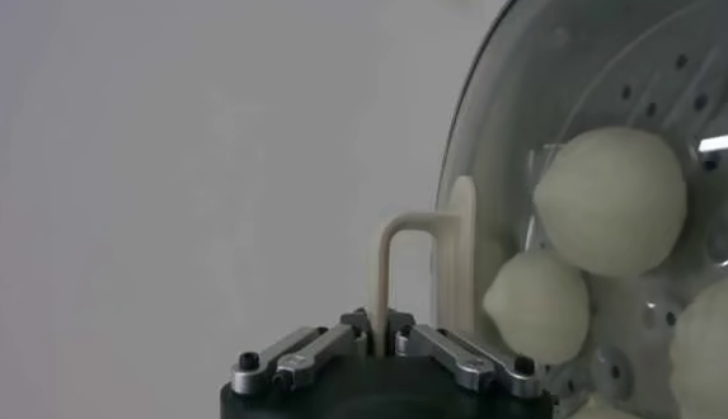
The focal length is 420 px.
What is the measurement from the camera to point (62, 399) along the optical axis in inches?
19.55

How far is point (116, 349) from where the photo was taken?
503 mm

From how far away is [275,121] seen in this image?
519mm

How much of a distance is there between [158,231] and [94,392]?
0.693 feet

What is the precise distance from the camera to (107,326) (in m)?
0.50

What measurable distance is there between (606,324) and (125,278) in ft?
1.67

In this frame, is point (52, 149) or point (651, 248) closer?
point (651, 248)

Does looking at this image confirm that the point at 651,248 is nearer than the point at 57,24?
Yes

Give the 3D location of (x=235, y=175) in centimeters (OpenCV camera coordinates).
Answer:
(-15.9, -4.2, 51.6)

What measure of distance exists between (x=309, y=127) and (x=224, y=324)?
26.6cm

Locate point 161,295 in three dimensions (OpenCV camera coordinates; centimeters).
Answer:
(-24.9, 10.6, 50.8)

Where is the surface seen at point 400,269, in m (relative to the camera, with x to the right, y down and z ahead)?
(0.046, 0.076, 0.531)

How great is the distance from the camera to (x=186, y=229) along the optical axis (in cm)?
51.2

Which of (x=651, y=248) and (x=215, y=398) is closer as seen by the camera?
(x=651, y=248)

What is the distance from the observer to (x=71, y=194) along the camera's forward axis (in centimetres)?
50.3

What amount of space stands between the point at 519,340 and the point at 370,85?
366 millimetres

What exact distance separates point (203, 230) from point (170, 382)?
0.19m

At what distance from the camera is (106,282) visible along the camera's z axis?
19.87 inches

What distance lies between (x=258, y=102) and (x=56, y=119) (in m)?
0.25

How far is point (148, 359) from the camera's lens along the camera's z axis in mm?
504

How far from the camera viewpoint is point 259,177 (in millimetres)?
519
